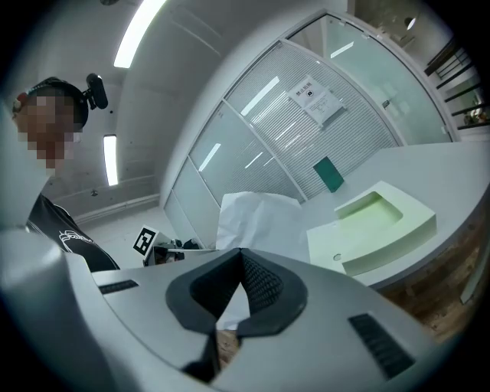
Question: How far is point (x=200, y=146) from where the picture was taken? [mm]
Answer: 1752 mm

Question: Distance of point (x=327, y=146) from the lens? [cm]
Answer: 91.6 cm

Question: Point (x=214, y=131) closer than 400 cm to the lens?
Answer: yes

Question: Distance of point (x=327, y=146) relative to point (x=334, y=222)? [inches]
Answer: 33.3 in

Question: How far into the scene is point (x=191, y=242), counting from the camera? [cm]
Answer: 264.9 cm

